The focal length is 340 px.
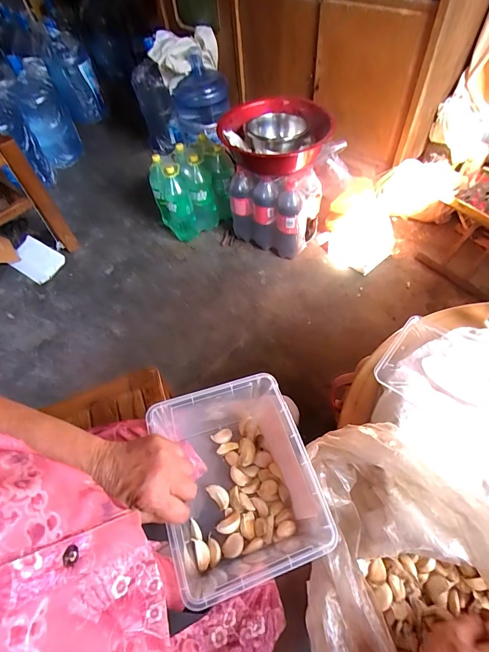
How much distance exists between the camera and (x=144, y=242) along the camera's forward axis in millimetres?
1421

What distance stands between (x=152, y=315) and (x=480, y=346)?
3.227ft

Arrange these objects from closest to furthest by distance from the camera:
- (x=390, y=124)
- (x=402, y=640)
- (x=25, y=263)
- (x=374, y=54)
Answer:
(x=402, y=640), (x=374, y=54), (x=390, y=124), (x=25, y=263)

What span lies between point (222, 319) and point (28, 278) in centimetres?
77.6

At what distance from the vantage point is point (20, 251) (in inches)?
54.70

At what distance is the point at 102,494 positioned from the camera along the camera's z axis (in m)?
0.277

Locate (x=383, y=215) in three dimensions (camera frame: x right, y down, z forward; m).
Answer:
(0.543, -0.434, 1.342)

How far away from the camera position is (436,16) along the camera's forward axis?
2.945 ft

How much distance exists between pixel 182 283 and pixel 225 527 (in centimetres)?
100.6

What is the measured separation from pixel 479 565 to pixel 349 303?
92.4 centimetres

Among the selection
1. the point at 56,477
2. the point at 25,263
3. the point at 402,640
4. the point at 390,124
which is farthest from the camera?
the point at 25,263

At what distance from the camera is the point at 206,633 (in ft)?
1.134

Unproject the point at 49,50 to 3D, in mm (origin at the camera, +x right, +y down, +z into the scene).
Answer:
(-795, -1123, 1399)

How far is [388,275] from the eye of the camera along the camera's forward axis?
1.257 m

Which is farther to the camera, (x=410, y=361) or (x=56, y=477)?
(x=410, y=361)

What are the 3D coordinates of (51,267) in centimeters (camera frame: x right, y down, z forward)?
(-74.8, -22.8, 132.8)

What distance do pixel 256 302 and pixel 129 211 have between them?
0.723 meters

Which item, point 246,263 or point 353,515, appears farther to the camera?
point 246,263

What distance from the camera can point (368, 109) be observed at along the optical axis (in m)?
1.254

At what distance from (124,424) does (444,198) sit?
52.90 inches

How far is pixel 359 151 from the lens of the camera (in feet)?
4.514

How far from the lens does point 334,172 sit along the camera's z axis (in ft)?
4.564

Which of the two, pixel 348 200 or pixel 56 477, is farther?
pixel 348 200
